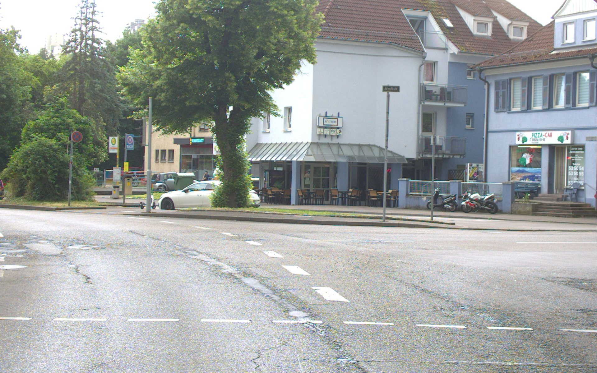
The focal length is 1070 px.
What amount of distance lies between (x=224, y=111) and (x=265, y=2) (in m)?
4.82

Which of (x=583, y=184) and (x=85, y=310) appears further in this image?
(x=583, y=184)

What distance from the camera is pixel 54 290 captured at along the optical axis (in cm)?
1294

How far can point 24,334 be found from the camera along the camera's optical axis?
941cm

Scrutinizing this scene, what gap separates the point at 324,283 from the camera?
1439cm

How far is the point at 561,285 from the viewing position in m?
15.7

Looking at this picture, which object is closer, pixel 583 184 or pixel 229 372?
pixel 229 372

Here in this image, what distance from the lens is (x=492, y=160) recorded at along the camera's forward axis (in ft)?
202

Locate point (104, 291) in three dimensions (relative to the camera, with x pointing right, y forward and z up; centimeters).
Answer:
(-232, 1287, -131)

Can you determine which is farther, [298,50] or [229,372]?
[298,50]

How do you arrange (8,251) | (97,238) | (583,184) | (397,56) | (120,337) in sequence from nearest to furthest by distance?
(120,337), (8,251), (97,238), (583,184), (397,56)

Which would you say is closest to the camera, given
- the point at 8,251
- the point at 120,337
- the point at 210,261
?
the point at 120,337

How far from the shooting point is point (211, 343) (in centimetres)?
920

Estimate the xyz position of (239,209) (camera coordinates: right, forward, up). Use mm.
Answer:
(-1983, 36902, -927)

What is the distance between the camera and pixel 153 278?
48.0ft

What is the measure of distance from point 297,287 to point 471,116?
1906 inches

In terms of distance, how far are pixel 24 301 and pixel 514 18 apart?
2174 inches

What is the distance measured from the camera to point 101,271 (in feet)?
51.0

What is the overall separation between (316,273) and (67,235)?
372 inches

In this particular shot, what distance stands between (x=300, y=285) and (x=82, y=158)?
2777 cm

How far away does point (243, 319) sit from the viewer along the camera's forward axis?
1059 centimetres

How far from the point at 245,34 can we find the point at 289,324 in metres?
30.0

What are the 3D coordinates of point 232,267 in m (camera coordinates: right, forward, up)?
(-0.99, 16.44, -1.30)
